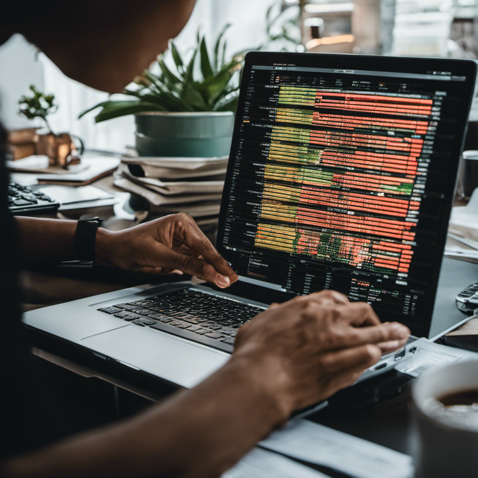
1. Set the gripper width for the potted plant seen at (183, 105): how wide is it? Give it in metres. Leave out the unit.
0.27
2. Planning a pinch grasp on the terracotta pot: how wide is it? Give it in metres. Leave out the unit.
0.08
3. The teal ceramic planter: how long? Give it in metres. Leave out the unit.
0.16
4. What's the minimum gripper opening that fits around the wristwatch? Give it in metres. Leave out the unit.
0.03
5. Straight-line distance, the teal ceramic planter seen at (184, 133) to the potted plant seen at (183, 105)? Give it in metres. Leave out the unit.
0.09
